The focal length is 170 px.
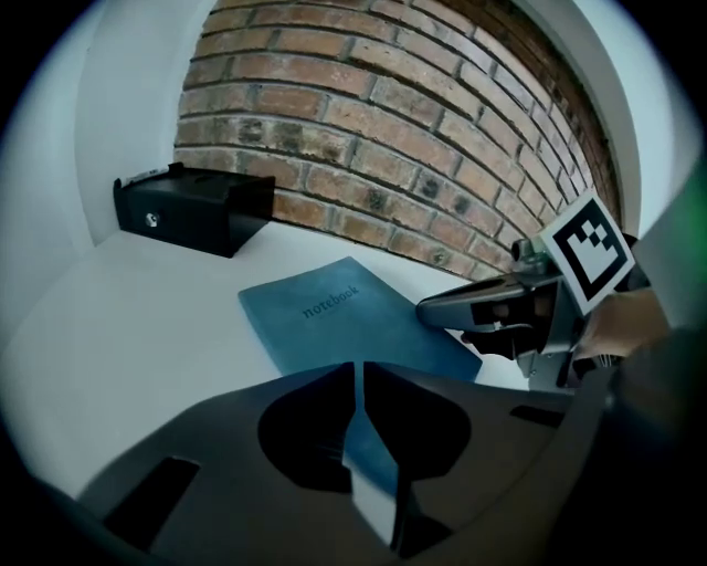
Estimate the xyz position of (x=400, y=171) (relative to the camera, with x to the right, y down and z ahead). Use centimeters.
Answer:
(7.5, -18.6, 24.6)

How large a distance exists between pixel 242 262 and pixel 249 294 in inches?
2.27

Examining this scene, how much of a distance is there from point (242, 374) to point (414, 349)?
0.139 meters

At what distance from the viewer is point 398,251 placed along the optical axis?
0.338 m

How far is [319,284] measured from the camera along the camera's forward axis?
0.529 ft

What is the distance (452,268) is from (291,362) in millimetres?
388

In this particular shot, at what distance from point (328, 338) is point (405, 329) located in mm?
71

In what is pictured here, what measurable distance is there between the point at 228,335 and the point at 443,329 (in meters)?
0.198

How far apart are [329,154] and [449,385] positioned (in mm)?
310

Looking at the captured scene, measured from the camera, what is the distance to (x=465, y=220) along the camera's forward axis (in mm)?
299

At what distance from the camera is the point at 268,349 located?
114 millimetres

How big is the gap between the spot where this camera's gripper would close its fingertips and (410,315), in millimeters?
71

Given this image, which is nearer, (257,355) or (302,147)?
(257,355)

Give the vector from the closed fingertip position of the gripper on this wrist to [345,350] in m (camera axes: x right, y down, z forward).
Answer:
(-0.017, 0.003, 0.020)

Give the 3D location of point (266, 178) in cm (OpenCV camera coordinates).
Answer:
(-13.3, -15.6, 21.0)

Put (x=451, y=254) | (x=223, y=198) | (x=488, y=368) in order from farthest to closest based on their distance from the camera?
(x=451, y=254), (x=488, y=368), (x=223, y=198)

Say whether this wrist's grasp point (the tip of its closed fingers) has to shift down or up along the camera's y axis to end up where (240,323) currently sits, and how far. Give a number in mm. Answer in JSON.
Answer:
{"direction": "up", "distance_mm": 19}

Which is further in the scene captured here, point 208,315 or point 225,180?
point 225,180

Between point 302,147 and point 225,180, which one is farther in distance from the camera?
point 302,147

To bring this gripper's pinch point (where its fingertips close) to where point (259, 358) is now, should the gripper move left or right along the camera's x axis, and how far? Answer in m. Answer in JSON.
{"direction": "left", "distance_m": 0.080}

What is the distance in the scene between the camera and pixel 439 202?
27.8cm

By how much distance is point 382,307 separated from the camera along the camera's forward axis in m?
0.161

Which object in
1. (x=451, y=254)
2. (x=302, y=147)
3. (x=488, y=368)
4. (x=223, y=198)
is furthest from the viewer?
(x=451, y=254)

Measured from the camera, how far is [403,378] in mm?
72

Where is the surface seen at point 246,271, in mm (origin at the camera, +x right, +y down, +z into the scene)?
(-123, -12, 169)

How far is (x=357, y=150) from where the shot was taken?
22.5 cm

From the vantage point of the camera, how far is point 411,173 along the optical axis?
0.811 ft
